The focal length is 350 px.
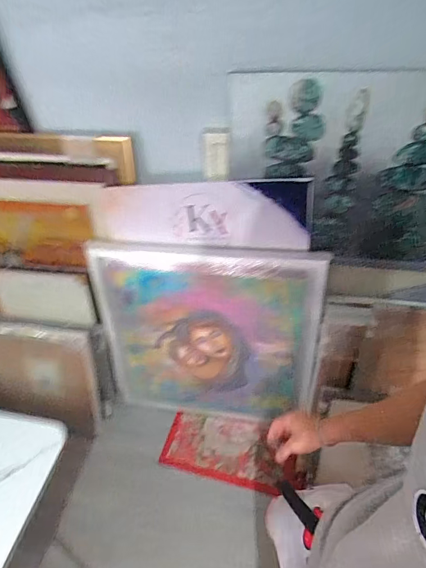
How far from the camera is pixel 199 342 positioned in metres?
1.21

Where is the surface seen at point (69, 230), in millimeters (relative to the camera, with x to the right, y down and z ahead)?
(-494, -185, 1191)

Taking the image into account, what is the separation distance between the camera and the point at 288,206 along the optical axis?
92.5 cm

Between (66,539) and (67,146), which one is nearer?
(67,146)

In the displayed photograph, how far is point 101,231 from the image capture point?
1.13 metres

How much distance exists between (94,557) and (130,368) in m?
0.60

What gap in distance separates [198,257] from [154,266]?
5.73 inches

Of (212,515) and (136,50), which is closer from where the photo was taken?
(136,50)

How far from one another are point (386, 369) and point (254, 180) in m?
0.62

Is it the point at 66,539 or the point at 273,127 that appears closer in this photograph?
the point at 273,127

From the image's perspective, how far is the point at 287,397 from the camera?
1263 mm

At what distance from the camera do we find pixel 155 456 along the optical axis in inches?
54.99

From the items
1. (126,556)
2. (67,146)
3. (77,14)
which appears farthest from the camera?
(126,556)

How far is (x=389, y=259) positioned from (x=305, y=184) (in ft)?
1.11

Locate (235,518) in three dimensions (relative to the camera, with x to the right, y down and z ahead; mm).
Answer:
(76, 809, 1192)

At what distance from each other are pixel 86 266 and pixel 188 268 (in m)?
0.40

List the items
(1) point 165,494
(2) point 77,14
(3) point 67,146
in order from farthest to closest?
(1) point 165,494 > (3) point 67,146 > (2) point 77,14

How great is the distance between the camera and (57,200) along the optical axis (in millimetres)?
1073

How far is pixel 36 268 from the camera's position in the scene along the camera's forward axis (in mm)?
1271

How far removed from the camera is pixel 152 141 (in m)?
1.24

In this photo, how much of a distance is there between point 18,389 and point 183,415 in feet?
2.15

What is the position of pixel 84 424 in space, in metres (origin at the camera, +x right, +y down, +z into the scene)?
(-0.510, 0.557, 1.373)

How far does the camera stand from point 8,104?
0.94 metres
